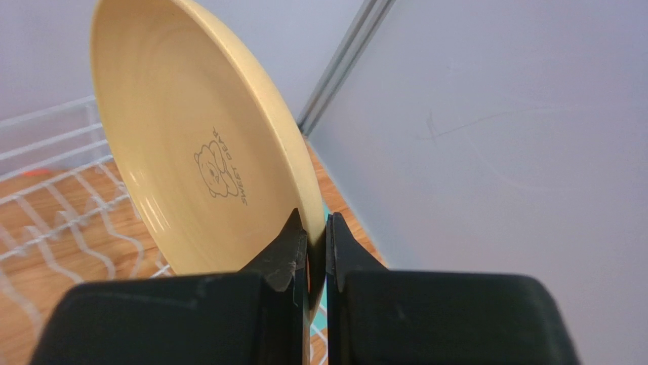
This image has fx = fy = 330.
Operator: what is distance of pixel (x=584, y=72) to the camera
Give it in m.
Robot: Approximately 0.350 m.
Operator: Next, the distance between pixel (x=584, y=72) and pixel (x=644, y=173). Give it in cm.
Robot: Estimated: 12.1 cm.
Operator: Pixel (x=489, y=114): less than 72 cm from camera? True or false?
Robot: True
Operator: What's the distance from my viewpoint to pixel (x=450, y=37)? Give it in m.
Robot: Approximately 0.445 m.
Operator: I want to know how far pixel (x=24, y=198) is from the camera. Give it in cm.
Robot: Close to 39.0 cm.
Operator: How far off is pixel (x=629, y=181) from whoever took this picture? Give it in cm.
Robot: About 34.4 cm.
